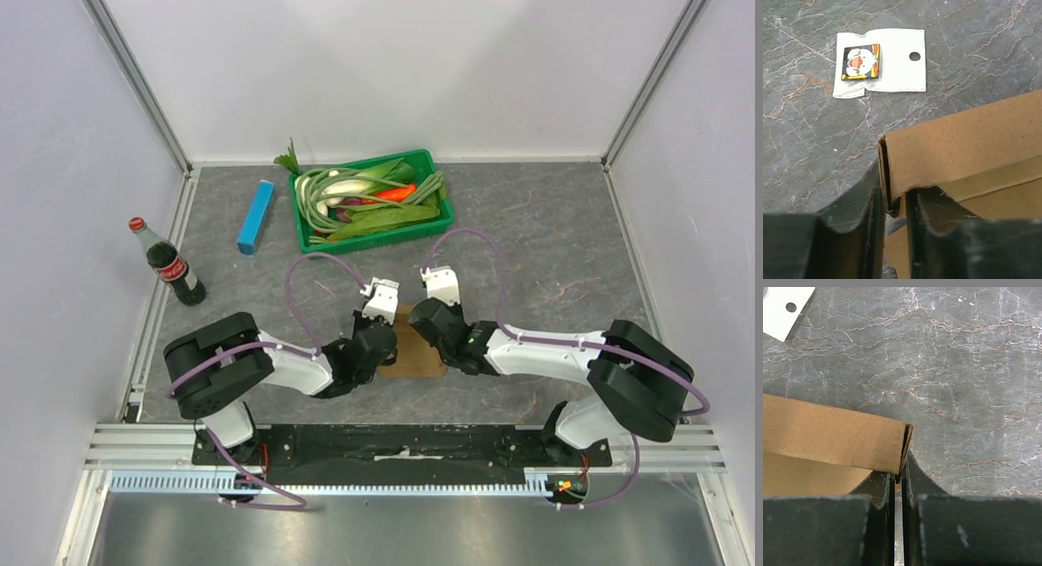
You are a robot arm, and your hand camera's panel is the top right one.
In the real world, how wide is the white card @ (881, 63), in inches?
2.5
